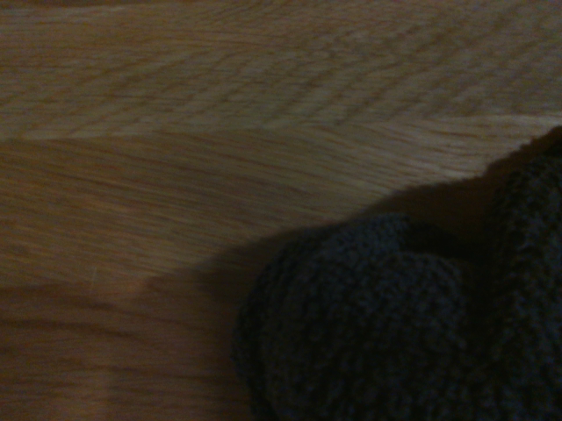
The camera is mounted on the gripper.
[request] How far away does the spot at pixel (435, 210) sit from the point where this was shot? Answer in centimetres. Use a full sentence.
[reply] From the lens, the spot at pixel (435, 210) is about 19.0 cm away.
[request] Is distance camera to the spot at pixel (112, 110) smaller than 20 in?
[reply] Yes
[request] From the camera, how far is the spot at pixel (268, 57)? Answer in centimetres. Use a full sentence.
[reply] From the viewpoint of this photo, the spot at pixel (268, 57) is 20.1 cm away.
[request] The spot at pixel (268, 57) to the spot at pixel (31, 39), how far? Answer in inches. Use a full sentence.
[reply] From the spot at pixel (268, 57) to the spot at pixel (31, 39) it is 3.5 in.
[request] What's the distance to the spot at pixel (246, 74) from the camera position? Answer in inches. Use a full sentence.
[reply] The spot at pixel (246, 74) appears at a camera distance of 7.8 in.
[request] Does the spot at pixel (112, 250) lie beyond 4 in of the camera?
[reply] Yes
